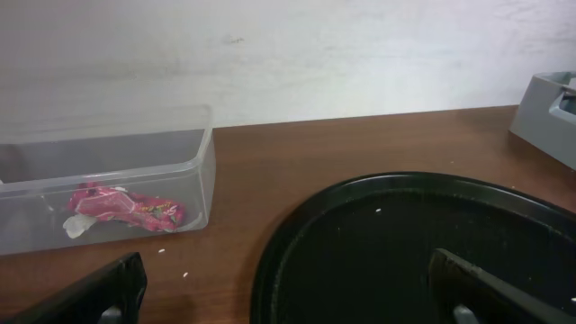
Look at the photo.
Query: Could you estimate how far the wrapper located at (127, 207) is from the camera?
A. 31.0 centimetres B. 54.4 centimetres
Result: A
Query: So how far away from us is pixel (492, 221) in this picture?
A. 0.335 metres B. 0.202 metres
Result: A
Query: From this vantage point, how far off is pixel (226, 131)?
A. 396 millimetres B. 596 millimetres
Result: B
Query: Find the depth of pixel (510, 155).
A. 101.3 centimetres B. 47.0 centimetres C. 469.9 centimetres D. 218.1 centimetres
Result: B
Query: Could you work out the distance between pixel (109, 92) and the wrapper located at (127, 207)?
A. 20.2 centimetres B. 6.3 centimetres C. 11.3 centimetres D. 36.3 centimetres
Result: D
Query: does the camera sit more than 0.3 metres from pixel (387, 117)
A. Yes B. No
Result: A
